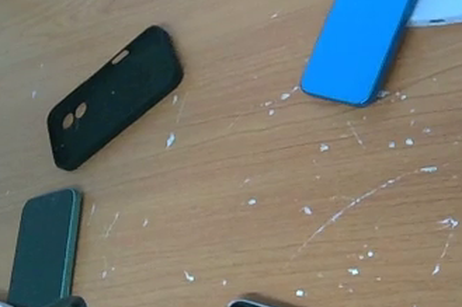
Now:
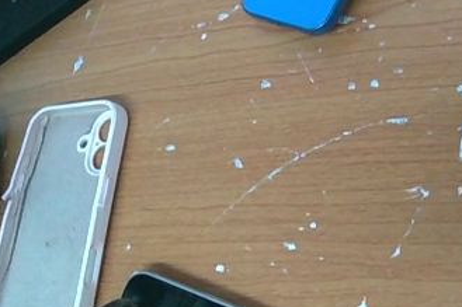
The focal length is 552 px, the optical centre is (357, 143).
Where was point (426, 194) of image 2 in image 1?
[455, 223]
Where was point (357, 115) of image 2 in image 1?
[397, 167]
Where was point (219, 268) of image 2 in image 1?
[299, 293]
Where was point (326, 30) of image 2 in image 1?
[368, 102]
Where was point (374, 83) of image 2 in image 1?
[408, 141]
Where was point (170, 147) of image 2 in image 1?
[252, 202]
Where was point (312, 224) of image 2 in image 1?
[369, 253]
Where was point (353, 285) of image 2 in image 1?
[404, 297]
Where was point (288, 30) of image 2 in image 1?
[338, 104]
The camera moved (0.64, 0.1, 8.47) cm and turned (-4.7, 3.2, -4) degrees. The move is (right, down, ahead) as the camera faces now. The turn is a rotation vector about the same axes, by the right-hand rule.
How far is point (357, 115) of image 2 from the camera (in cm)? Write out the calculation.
Same point in image 1: (397, 167)
Lens distortion: small
With the camera's turn undone = (397, 167) rotated by (4.7, -3.2, 4) degrees = (366, 123)
Shift in x = 366 - 357 = 9 px, too small to triangulate
Depth by eye ≈ 27.9 cm
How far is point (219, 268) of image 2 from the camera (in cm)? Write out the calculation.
Same point in image 1: (299, 293)
Lens distortion: small
With the camera's turn undone = (299, 293) rotated by (4.7, -3.2, 4) degrees = (260, 241)
Shift in x = 260 - 219 = 41 px
Pixels from centre = 260 - 357 = -97 px
Depth = (focal length · move right - pixels from centre · move ahead) / shift = (552 · 0.64 - (-97) · 8.47) / 41 = (353.28 - (-821.59)) / 41 = 1174.87 / 41 = 28.7 cm
